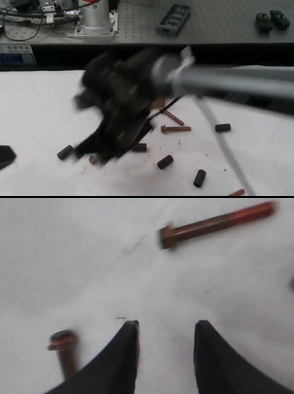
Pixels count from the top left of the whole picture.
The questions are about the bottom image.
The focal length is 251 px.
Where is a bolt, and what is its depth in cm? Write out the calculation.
Pixel: (215, 223)
Endpoints: (159, 239), (276, 205)
Apparent size = sqrt((276 - 159)^2 + (239 - 205)^2) = 122 px
True size ≈ 8.6 cm
Depth = focal length * true size / apparent size = 251 * 8.6 / 122 = 17.7 cm
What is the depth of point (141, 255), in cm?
20.5
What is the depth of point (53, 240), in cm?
21.7
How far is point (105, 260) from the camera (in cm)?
21.0
